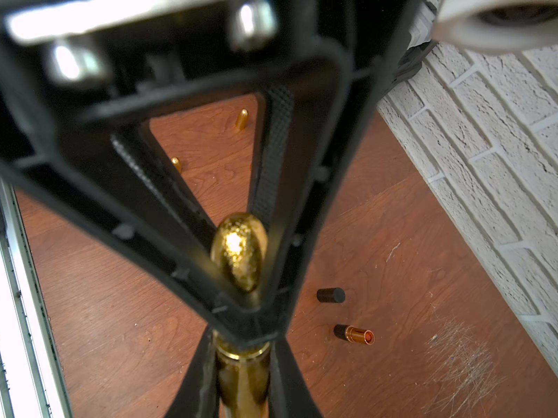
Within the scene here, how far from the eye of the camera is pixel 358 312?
16.08 inches

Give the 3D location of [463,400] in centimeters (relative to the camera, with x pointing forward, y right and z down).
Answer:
(43.1, 29.4, 28.9)

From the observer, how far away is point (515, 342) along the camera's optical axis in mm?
511

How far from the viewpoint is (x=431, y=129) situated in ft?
1.823

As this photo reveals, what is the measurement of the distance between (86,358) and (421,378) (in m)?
0.489

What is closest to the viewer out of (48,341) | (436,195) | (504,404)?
(48,341)

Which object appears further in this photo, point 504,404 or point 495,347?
point 495,347

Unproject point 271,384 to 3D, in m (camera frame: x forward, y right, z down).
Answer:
(0.075, -0.003, 0.052)

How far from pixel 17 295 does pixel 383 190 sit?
605 millimetres

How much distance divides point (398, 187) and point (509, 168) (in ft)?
0.571

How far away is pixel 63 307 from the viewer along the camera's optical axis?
0.850ft

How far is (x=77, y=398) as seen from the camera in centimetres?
24.2

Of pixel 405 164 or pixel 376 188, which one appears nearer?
pixel 376 188

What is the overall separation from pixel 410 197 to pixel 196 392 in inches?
22.06

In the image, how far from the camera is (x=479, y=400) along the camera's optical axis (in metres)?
0.441

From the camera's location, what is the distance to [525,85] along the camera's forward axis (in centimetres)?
43.3

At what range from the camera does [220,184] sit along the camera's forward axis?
0.384m
